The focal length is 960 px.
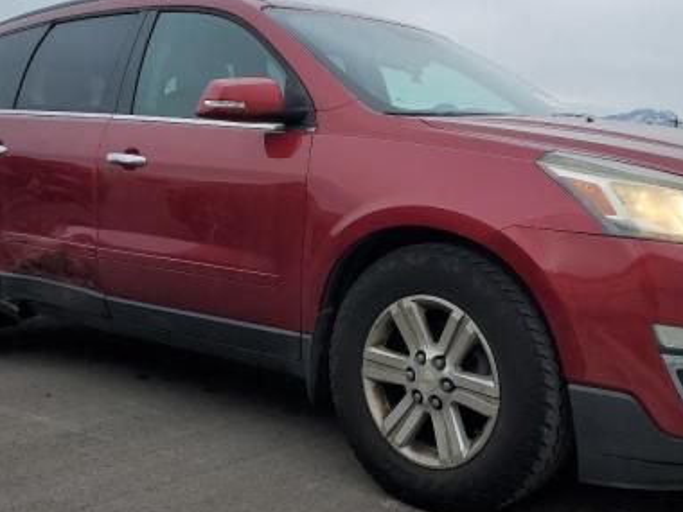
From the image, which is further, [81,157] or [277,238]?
[81,157]

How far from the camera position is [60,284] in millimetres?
4210

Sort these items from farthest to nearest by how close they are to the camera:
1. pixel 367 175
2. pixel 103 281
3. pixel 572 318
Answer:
pixel 103 281 > pixel 367 175 > pixel 572 318

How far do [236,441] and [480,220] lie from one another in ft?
4.71

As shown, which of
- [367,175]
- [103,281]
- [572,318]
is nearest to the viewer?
[572,318]

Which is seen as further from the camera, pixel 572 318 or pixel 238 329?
pixel 238 329

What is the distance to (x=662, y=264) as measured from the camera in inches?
98.2

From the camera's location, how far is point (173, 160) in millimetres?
3625

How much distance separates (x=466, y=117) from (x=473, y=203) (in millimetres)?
649

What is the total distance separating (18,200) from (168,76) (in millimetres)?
1008

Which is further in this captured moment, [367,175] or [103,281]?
[103,281]

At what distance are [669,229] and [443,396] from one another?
2.63ft

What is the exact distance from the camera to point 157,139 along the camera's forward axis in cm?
372

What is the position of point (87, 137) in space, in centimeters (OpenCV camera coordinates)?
(-106, -50, 402)

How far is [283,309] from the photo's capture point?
10.8 ft

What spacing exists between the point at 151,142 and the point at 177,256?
1.54 feet

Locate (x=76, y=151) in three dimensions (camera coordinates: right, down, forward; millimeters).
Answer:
(-1113, -440, 4050)

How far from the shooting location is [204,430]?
12.3 ft

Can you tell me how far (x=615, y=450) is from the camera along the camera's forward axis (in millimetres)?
2574

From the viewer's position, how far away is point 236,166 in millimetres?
3413

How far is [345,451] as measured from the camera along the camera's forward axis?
3.52 m

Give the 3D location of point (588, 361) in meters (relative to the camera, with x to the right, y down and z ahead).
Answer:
(0.66, 0.28, 2.57)

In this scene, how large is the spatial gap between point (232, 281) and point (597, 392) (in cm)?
141
